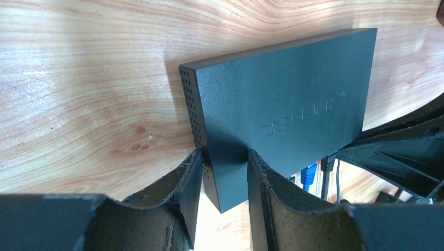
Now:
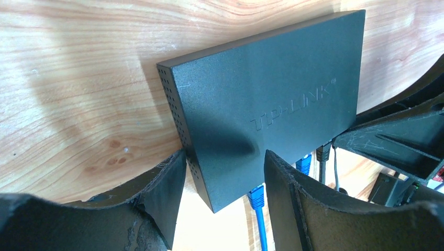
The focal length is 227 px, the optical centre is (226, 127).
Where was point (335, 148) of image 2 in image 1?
[339, 160]
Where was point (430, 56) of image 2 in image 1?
[435, 82]
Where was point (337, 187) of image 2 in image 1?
[339, 198]
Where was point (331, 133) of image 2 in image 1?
[337, 143]
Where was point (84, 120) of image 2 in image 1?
[117, 103]
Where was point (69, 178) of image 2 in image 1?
[95, 157]
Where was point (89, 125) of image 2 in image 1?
[121, 109]
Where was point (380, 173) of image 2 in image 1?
[381, 191]
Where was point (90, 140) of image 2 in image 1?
[120, 124]
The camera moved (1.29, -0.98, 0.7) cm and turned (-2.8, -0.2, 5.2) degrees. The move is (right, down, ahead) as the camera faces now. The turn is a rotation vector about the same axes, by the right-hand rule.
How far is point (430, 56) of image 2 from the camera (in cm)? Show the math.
In image 1: (435, 82)
Lens distortion: small
Corrected for the turn = (435, 82) rotated by (2.8, 0.2, -5.2) degrees = (434, 51)
Disparity in y = 51 − 56 = -5 px, too small to triangulate
Depth ≈ 32.3 cm
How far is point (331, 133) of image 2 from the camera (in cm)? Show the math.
In image 1: (337, 143)
Lens distortion: small
Corrected for the turn = (337, 143) rotated by (2.8, 0.2, -5.2) degrees = (338, 122)
Disparity in y = 122 − 133 = -11 px
Pixels from centre = 122 − 127 = -5 px
Depth = (focal length × move down − pixels from centre × move ahead) ÷ disparity = (227 × (-0.98) − (-5) × 0.7) ÷ (-11) = (-222.46 − (-3.5)) ÷ (-11) = -218.96 ÷ (-11) = 19.9 cm
